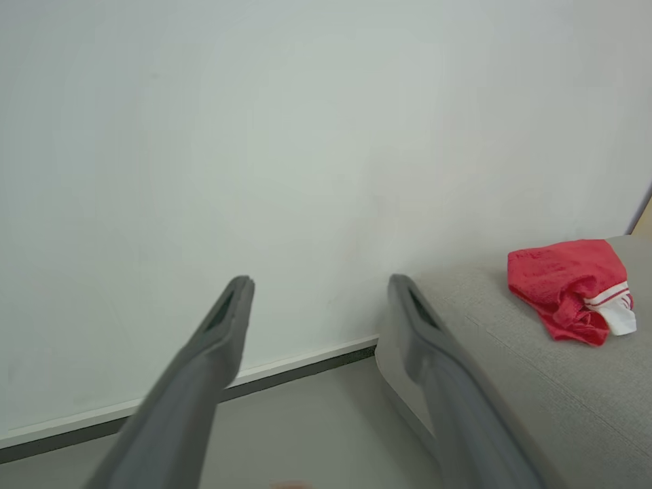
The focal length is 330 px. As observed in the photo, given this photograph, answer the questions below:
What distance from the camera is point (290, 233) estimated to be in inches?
23.92

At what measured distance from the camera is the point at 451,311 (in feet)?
1.886

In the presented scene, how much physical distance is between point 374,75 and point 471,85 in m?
0.237

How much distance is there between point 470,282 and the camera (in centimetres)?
61.6

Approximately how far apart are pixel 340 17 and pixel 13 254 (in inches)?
22.06

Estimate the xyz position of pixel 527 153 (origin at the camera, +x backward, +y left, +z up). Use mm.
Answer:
(-852, -507, 228)

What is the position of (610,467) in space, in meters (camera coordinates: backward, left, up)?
(-0.367, -0.332, -0.260)

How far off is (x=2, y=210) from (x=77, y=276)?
0.122m

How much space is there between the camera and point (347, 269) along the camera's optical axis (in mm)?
719

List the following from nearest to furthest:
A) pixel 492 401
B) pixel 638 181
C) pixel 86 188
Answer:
1. pixel 492 401
2. pixel 86 188
3. pixel 638 181

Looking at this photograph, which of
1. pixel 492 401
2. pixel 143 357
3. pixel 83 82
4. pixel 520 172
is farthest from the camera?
pixel 520 172

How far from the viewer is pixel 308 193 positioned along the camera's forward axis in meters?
0.593

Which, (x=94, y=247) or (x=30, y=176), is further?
(x=94, y=247)

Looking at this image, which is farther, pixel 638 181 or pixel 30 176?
pixel 638 181

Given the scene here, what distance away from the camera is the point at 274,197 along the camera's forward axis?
0.562m

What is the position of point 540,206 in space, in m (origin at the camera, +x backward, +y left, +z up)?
(-0.992, -0.630, 0.113)

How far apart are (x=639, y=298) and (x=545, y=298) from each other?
0.245 metres

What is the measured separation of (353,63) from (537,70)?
47.2cm

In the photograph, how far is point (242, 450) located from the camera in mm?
604

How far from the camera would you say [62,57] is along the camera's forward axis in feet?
1.170

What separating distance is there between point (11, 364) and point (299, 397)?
0.530 metres

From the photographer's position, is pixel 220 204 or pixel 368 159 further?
pixel 368 159

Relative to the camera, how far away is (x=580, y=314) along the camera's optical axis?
48.5 centimetres
